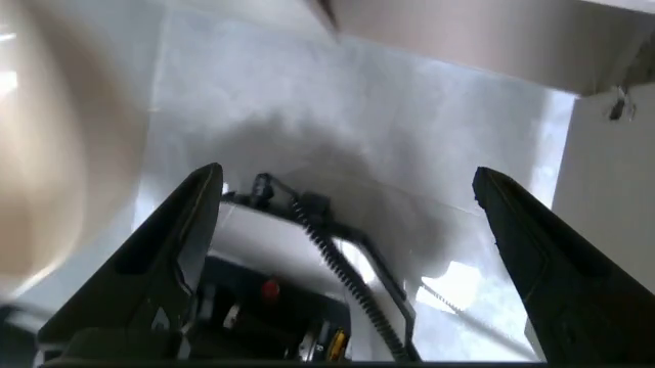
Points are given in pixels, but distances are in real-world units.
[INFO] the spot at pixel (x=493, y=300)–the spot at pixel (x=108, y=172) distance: 0.904 metres
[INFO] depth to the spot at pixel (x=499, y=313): 0.725 metres
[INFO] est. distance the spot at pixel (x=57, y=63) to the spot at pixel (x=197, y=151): 0.310 metres
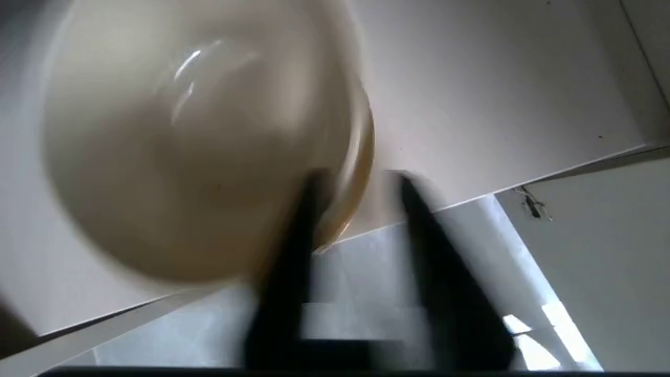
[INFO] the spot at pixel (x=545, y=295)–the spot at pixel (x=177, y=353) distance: 0.702 metres
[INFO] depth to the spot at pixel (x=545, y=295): 0.571 metres
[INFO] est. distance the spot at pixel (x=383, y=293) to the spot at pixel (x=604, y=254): 0.389 metres
